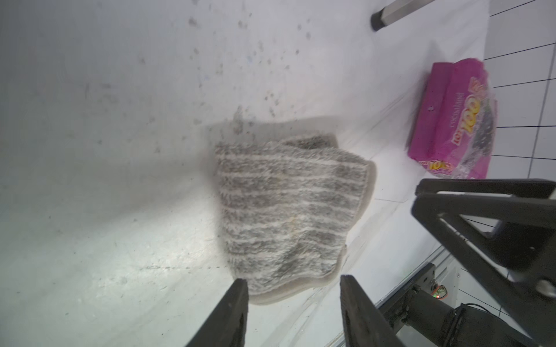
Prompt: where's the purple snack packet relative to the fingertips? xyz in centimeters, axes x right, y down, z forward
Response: (21.6, -8.2, 15.8)

